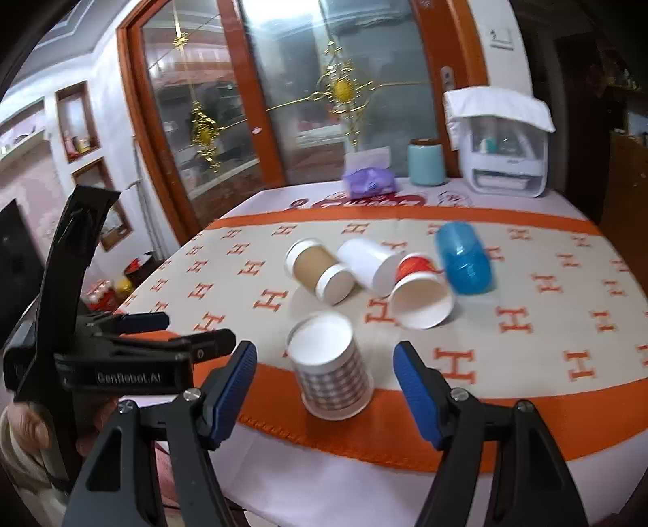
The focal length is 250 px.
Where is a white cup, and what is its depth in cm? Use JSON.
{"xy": [372, 262], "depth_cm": 30.6}
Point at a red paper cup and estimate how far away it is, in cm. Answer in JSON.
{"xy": [421, 300], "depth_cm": 26.5}
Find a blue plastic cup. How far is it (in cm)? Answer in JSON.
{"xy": [460, 247], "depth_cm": 28.7}
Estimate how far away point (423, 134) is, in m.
0.672
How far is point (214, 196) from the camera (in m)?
1.176
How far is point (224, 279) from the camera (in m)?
0.450
